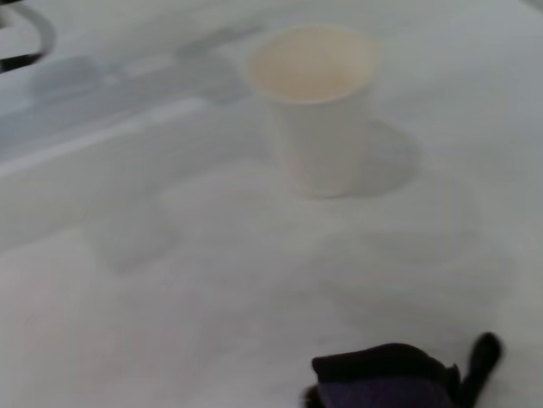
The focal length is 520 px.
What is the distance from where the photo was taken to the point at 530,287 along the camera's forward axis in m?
0.26

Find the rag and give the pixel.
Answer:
(381, 384)

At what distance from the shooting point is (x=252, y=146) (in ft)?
1.16

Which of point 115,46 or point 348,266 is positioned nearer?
point 348,266

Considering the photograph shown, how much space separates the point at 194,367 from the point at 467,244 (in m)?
0.16

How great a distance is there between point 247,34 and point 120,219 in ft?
0.69

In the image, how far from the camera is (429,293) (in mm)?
266

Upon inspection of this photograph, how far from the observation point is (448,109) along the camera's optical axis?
0.36m

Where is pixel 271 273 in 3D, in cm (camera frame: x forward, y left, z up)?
(28.4, 0.0, -3.8)

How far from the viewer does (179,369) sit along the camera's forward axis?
0.827 ft

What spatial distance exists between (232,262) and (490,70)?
0.795ft

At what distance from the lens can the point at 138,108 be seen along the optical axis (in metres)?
0.39

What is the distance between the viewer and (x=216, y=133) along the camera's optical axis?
1.195ft

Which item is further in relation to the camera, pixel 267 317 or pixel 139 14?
pixel 139 14

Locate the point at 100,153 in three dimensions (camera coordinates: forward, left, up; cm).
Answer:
(36.1, 11.8, 3.5)

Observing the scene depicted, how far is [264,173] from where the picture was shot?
334 mm

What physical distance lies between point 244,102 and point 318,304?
0.18 meters

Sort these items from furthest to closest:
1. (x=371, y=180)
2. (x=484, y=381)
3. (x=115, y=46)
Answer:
(x=115, y=46) > (x=371, y=180) > (x=484, y=381)
